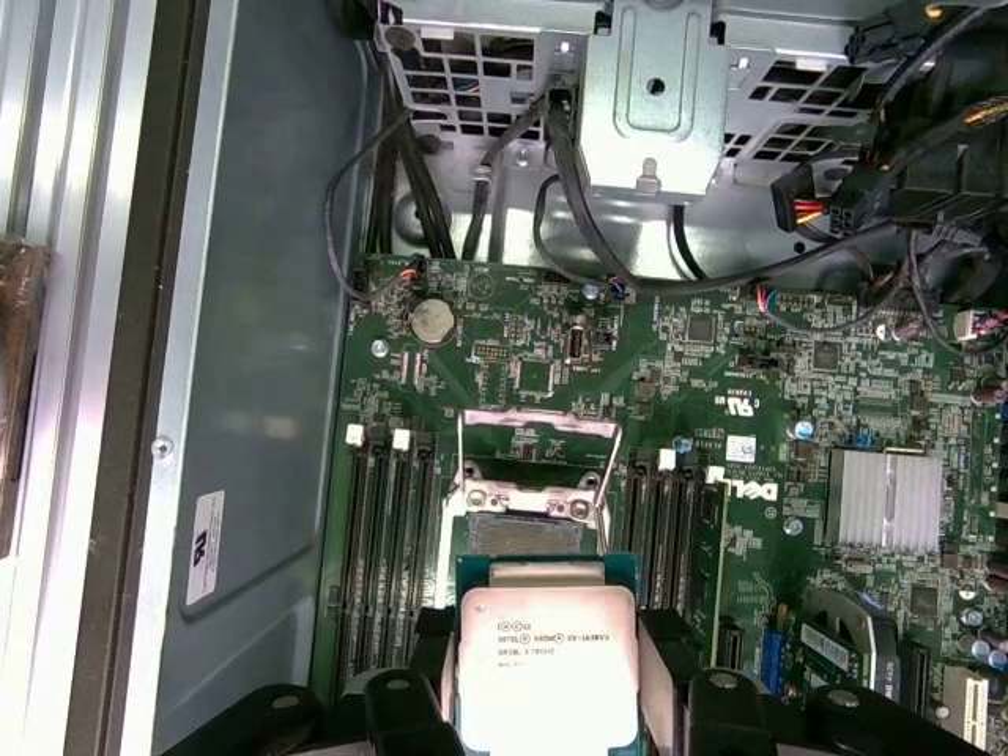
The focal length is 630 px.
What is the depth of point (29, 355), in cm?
31.1
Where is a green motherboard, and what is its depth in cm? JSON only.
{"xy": [744, 413], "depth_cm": 28.4}
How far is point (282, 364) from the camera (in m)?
0.221
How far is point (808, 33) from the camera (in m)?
0.212
